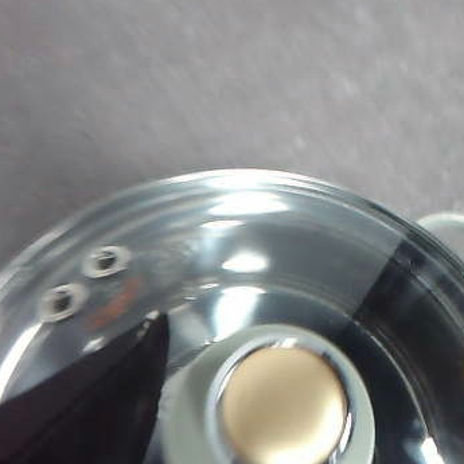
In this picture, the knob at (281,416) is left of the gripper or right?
Left
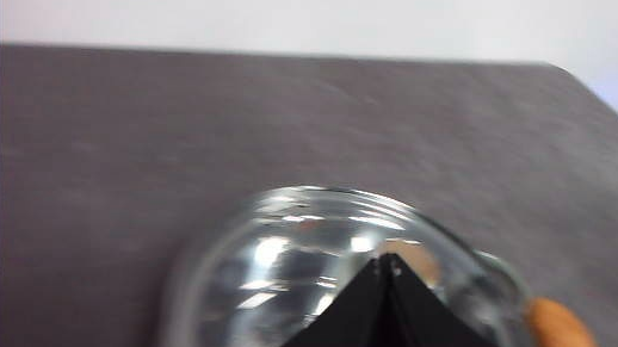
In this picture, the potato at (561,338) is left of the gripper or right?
Right
